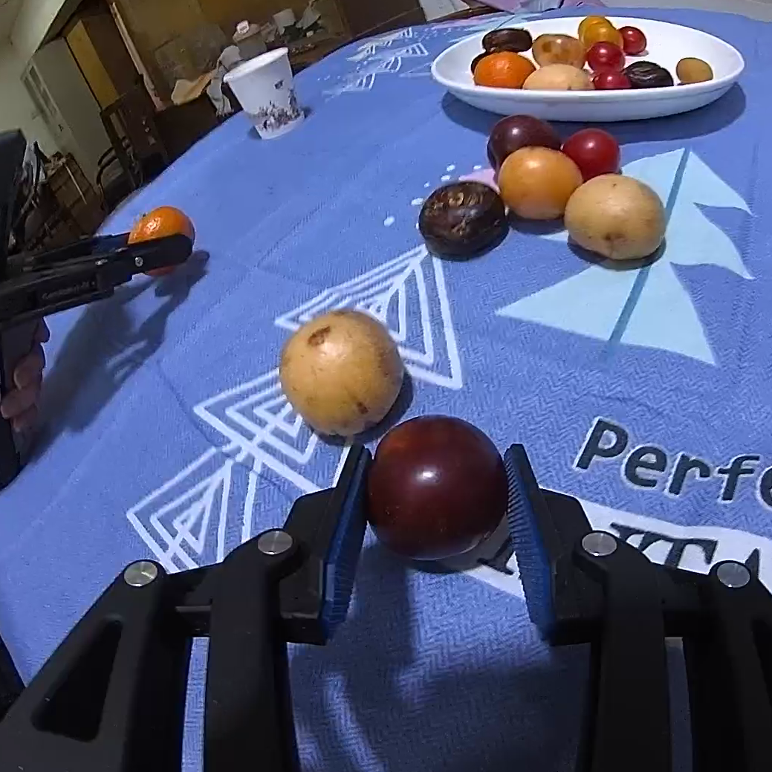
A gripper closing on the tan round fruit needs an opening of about 4.3 centimetres.
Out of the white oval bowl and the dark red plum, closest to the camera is the dark red plum.
